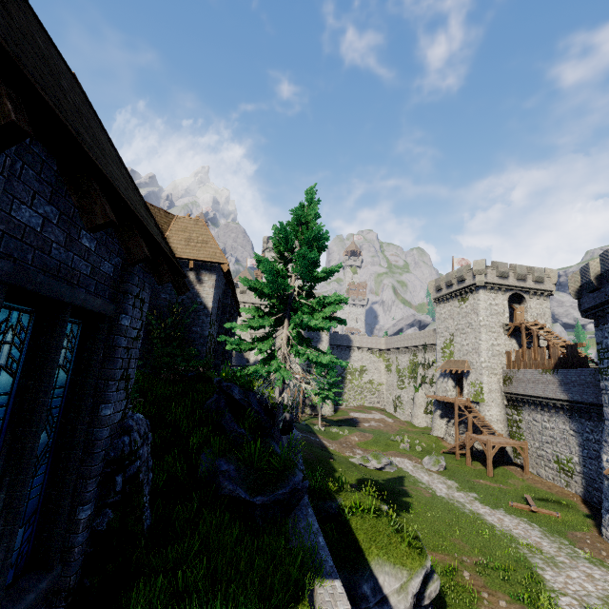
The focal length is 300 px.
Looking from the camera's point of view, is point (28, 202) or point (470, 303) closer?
point (28, 202)

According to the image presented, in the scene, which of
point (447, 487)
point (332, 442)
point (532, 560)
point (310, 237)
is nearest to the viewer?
point (310, 237)

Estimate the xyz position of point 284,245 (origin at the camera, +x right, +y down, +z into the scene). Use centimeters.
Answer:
(-79, -231, 1182)

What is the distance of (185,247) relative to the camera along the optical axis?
16.2 metres

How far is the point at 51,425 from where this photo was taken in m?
4.13

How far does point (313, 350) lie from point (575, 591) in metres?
16.5

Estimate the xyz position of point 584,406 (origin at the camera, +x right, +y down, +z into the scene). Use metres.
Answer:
(22.02, 8.04, 23.92)

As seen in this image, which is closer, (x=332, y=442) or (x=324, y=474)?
(x=324, y=474)

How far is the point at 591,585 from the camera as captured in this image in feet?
46.5

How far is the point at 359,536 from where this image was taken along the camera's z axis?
34.1ft

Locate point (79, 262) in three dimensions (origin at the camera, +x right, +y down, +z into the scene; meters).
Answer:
(-3.07, -0.58, 4.16)

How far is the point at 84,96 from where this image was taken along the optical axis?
6008 millimetres

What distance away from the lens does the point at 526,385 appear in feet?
102

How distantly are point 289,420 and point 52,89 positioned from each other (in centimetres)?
1108

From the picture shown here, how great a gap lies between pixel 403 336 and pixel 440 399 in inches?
887

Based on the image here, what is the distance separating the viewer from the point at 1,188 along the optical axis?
262cm

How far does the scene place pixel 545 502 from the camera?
72.7 feet

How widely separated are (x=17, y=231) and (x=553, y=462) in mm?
38404

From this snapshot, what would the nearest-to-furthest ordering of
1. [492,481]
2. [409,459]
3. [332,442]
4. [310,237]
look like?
[310,237] → [492,481] → [409,459] → [332,442]

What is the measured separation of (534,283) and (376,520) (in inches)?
1555

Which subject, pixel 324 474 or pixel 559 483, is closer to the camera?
pixel 324 474

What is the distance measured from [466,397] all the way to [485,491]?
1436cm

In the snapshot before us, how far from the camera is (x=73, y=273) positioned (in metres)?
4.06
